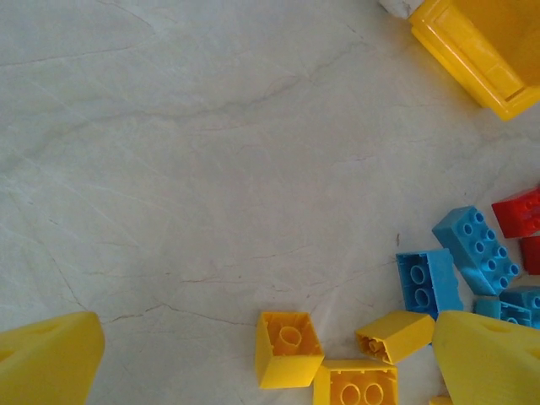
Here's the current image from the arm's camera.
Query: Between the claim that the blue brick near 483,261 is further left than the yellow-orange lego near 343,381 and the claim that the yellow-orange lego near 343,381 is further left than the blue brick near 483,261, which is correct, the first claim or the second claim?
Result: The second claim
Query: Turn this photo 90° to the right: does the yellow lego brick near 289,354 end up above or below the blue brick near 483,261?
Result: Above
